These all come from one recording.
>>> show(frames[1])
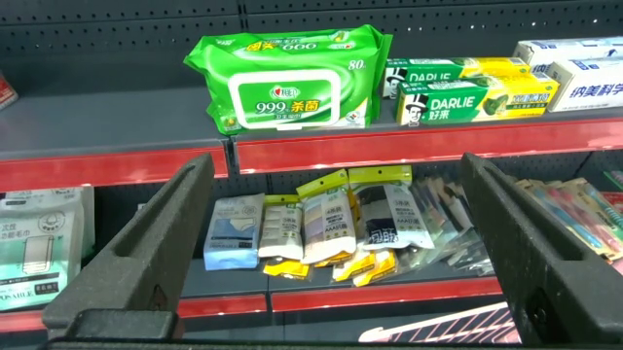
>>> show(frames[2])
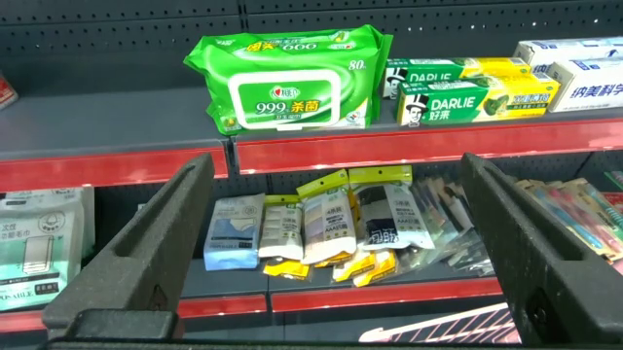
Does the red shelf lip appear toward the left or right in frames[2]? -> right
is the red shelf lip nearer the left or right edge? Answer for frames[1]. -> right
